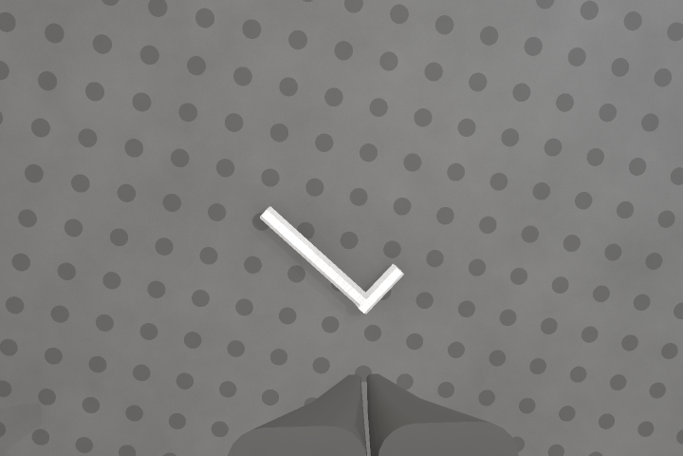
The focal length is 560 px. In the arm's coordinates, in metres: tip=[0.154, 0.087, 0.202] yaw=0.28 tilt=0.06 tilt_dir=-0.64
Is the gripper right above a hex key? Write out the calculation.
Hex key: at (329, 267)
Spot straight below the gripper: (345, 261)
Gap right in the picture ≈ -0.009 m
Gap up in the picture ≈ -0.003 m
Picture right, in the arm's axes = (cos(yaw), sin(yaw)) = (cos(0.28), sin(0.28)) = (0.961, 0.276)
Picture up, in the arm's axes = (-sin(yaw), cos(yaw)) = (-0.276, 0.961)
Move = gap right · picture right + gap up · picture up = -0.009 · (0.961, 0.276) + (-0.003) · (-0.276, 0.961) = (-0.008, -0.005) m
Goal = tip + move = (0.154, 0.087) + (-0.008, -0.005) = (0.146, 0.082) m
Length of the move = √((-0.008)² + (-0.005)²) = 0.009 m
Lined up (within 0.02 m)? 0.009 < 0.02, so yes
